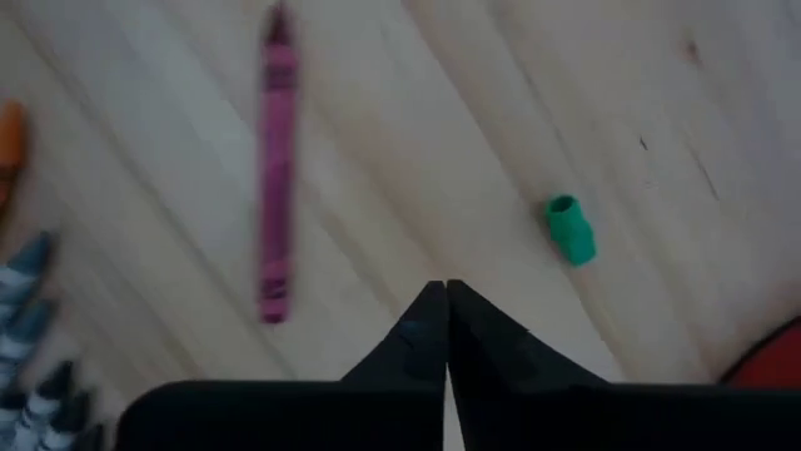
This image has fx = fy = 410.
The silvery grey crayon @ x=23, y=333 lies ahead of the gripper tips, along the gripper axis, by 1.0cm.
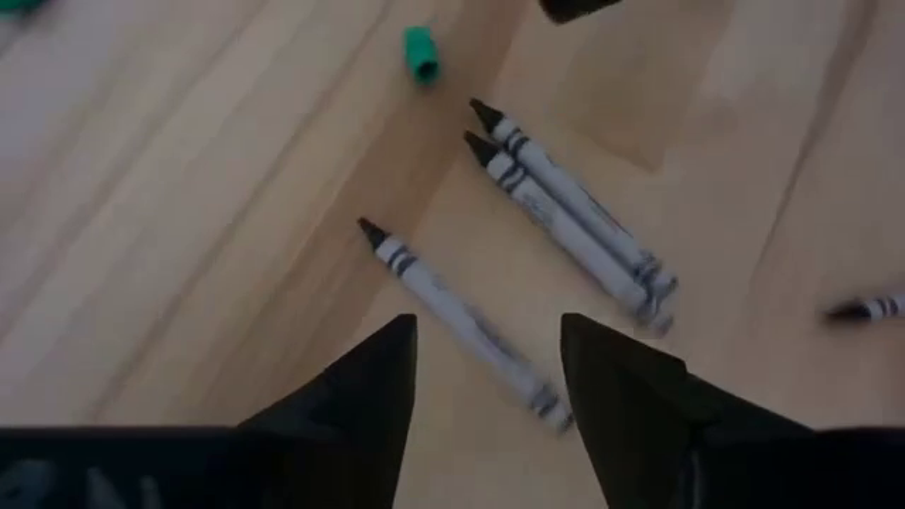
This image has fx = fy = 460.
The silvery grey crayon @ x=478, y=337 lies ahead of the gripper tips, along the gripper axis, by 3.0cm.
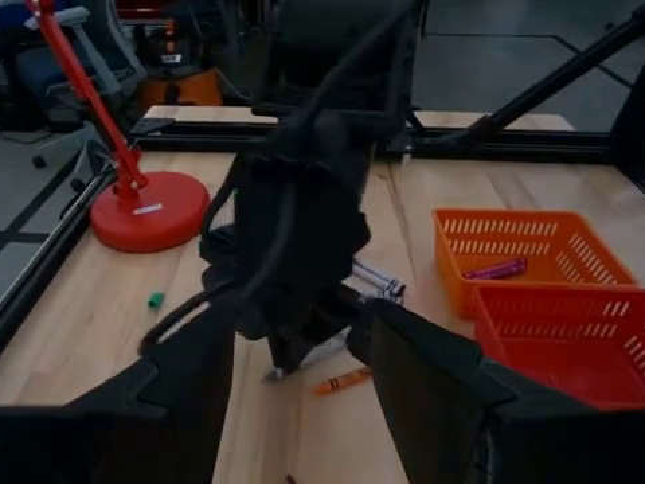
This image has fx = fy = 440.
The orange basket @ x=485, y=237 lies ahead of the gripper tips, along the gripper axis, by 34.6cm.
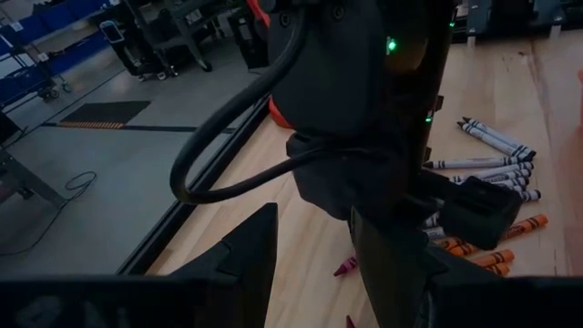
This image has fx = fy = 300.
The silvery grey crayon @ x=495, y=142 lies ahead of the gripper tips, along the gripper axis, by 21.0cm.
